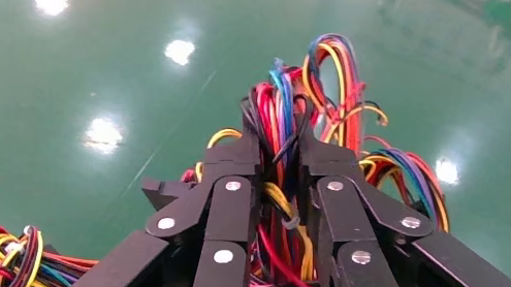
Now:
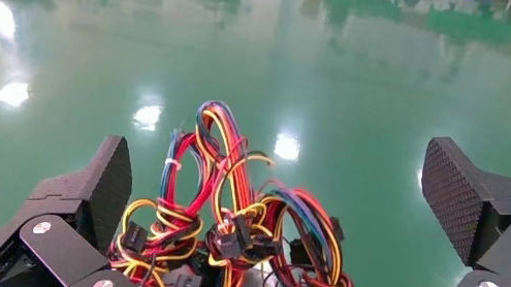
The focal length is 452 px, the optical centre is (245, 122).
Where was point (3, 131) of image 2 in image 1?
[43, 35]
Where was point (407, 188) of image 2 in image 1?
hidden
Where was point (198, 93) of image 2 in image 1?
[235, 36]
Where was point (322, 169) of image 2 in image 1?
hidden
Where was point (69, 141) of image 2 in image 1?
[106, 58]
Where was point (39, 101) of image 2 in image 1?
[79, 13]
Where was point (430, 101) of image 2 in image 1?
[473, 92]
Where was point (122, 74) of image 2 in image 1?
[167, 2]
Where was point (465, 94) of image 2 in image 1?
[509, 92]
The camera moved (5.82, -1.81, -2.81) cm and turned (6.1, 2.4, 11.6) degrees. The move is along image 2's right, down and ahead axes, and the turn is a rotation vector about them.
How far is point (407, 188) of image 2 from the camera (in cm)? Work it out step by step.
Match in image 1: hidden, so can't triangulate
Estimated depth ≈ 187.2 cm
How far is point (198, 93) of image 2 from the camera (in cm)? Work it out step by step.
Match in image 1: (235, 36)
Lens distortion: small
Corrected for the turn = (235, 36) rotated by (-6.1, -2.4, -11.6) degrees = (204, 90)
Disparity in x = 204 - 198 = 6 px, too small to triangulate
Estimated depth ≈ 222.7 cm
